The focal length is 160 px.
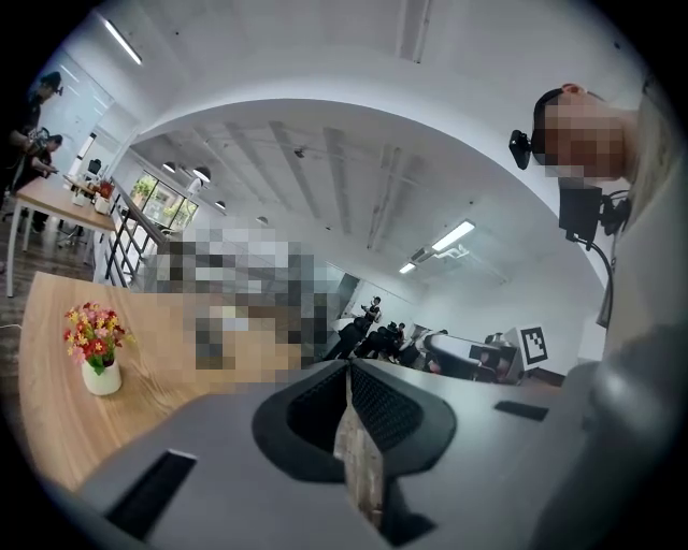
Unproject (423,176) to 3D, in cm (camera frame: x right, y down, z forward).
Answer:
(121.2, -160.4, 219.5)

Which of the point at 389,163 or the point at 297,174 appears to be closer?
the point at 389,163

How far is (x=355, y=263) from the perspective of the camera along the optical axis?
600.4 centimetres

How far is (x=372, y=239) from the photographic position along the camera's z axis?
208.26 inches

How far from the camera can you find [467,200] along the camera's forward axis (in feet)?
6.856

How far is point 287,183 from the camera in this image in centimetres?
426.6

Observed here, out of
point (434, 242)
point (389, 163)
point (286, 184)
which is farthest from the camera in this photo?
point (286, 184)

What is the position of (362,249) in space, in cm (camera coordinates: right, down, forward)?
(61.7, -105.3, 604.0)

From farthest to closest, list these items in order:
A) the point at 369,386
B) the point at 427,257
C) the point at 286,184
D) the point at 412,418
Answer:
the point at 286,184
the point at 427,257
the point at 369,386
the point at 412,418

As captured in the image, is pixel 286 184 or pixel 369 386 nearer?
pixel 369 386

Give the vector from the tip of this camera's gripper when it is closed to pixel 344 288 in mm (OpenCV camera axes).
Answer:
(-80, 360, 6041)

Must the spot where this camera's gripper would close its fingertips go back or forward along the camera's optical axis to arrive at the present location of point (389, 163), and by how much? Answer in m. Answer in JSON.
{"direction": "forward", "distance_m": 2.088}

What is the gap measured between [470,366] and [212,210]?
8.048 m

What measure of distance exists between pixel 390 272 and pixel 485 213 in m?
3.878

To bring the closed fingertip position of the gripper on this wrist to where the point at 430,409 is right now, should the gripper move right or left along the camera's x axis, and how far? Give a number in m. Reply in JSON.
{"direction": "right", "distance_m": 0.025}

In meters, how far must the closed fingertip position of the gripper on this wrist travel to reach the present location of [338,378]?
0.025

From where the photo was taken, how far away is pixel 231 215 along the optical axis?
18.075ft

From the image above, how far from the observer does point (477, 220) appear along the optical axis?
7.451 feet

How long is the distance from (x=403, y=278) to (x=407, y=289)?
1.359 ft

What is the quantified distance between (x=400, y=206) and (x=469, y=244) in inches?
64.42

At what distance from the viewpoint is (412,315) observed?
537.6 cm

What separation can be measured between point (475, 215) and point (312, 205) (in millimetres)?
4646

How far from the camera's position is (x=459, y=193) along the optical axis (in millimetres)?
2083

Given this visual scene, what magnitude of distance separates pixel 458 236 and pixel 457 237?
0.038 metres

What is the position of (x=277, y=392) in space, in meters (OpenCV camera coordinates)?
(-0.033, 0.055, 0.064)

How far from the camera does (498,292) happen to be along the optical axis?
105.86 inches
